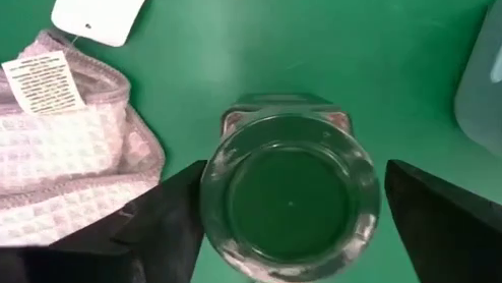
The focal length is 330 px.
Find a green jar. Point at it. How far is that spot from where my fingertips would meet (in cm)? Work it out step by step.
Where the fingertips would meet: pixel (305, 179), depth ≈ 10.9 cm
Green jar: pixel (291, 188), depth ≈ 8.0 cm
Forward = object depth − fingertip depth = 8.0 − 10.9 = -2.9 cm
Right of the fingertips ≈ -0.6 cm
Down from the fingertips ≈ -0.2 cm
Distance = √(forward² + right² + down²) = √((-2.9)² + (-0.6)² + (-0.2)²) = 3.0 cm
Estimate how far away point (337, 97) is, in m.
0.187
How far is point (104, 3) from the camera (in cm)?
17.1
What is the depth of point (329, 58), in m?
0.184
